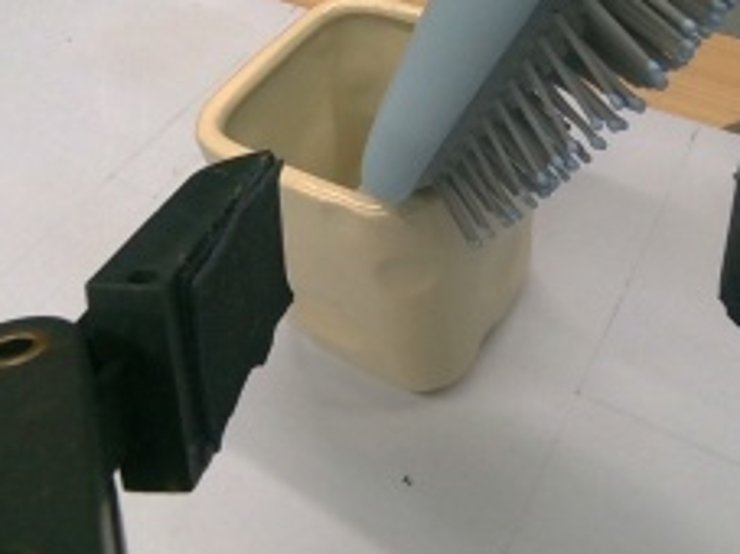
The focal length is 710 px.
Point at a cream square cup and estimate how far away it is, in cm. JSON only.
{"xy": [405, 291], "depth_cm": 19.7}
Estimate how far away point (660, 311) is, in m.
0.269
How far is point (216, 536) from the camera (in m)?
0.228
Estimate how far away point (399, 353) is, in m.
0.225
